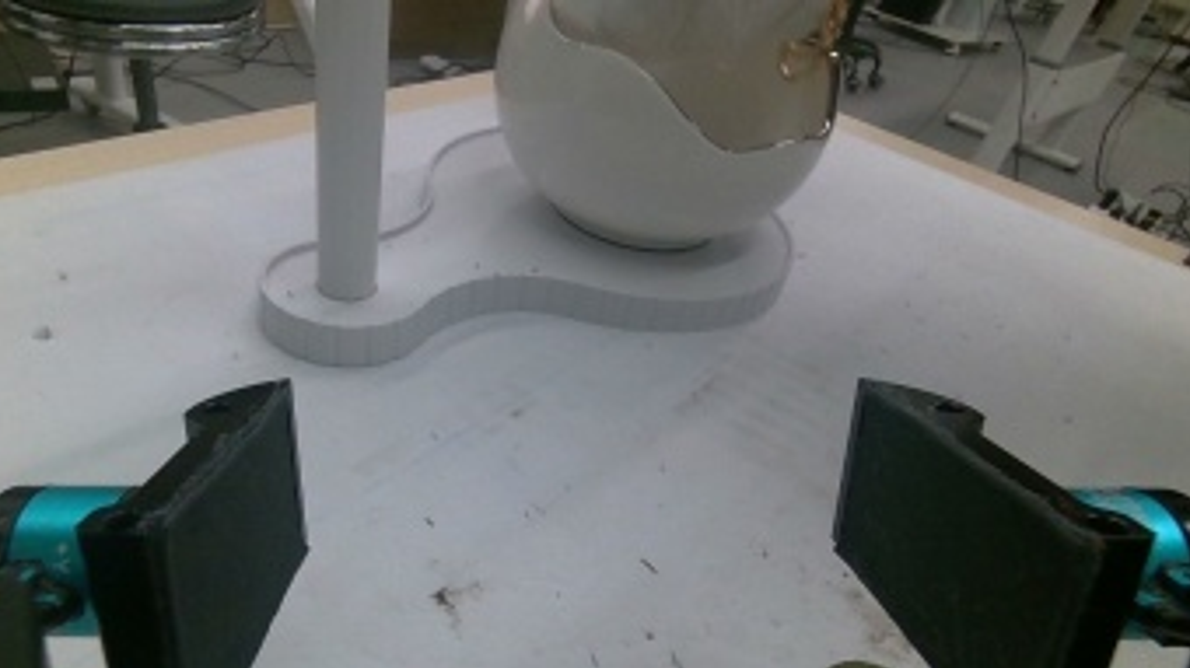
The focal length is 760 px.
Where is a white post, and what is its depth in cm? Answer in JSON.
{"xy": [351, 50], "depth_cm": 20.6}
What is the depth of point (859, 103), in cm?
291.2
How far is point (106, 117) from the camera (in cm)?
173.8
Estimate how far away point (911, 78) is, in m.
3.33
